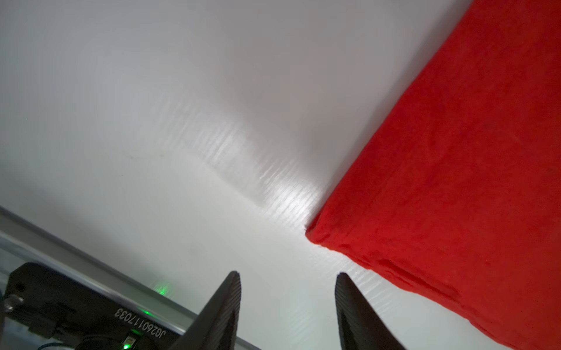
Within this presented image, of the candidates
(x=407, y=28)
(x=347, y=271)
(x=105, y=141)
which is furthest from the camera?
(x=347, y=271)

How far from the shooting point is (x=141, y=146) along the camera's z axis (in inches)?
4.52

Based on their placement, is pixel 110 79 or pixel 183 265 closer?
pixel 110 79

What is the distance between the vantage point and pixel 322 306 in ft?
0.533

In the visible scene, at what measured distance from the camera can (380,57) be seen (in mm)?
91

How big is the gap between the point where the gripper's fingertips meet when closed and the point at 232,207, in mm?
55

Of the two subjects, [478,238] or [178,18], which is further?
[478,238]

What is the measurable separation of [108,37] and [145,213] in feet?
0.316

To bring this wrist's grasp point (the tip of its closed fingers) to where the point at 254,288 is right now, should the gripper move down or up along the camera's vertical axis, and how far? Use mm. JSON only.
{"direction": "down", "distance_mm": 37}

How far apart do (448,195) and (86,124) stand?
0.696 feet

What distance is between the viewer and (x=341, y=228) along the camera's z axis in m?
0.126

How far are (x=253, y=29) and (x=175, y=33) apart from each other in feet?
0.121

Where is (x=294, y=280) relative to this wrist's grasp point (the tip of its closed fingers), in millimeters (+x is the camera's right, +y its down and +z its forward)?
(9, 27, 56)

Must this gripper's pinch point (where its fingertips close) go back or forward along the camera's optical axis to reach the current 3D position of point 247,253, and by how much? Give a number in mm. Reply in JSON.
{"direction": "forward", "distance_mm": 48}

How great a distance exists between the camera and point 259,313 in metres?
0.170

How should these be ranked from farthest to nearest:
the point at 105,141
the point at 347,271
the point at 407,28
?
1. the point at 347,271
2. the point at 105,141
3. the point at 407,28

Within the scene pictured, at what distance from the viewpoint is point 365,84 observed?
96mm

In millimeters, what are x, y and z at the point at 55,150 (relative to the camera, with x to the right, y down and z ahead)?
(-139, -13, 119)

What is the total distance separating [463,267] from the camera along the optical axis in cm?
13.4

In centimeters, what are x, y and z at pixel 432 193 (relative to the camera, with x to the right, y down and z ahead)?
(8.7, 1.1, 11.5)

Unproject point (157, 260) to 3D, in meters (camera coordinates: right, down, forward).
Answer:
(-0.097, 0.063, 0.151)

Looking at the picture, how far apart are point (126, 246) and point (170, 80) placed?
12.3 centimetres

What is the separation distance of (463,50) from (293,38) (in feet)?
0.253

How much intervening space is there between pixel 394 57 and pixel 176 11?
101mm

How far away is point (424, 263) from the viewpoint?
0.134 metres

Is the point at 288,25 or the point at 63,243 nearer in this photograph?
the point at 288,25

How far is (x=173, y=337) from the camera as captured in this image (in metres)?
0.174
